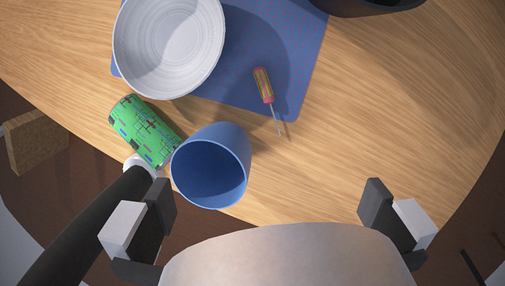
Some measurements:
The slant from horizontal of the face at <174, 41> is 0°.
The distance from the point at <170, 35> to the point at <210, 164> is 8 in.
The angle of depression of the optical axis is 67°.
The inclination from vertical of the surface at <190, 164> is 5°.
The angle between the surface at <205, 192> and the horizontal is 88°.
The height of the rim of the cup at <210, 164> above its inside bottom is 4 in.
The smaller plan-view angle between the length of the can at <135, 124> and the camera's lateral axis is 44°.
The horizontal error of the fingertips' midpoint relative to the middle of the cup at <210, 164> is 4 in.
